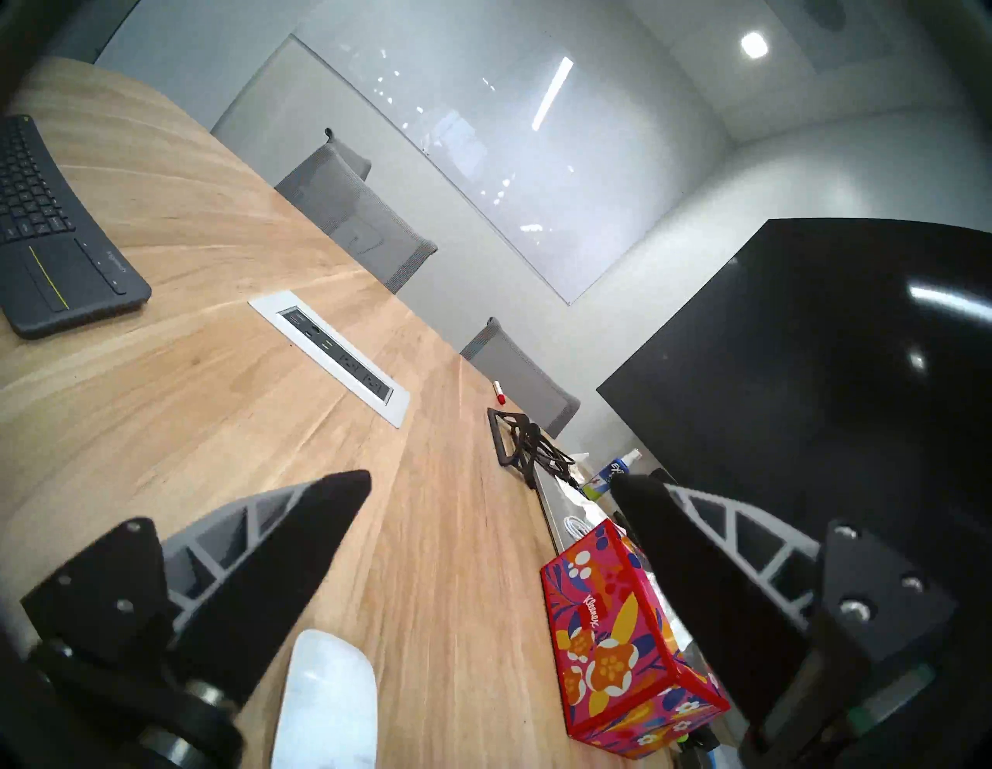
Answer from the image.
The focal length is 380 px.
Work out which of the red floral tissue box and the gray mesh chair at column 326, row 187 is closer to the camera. the red floral tissue box
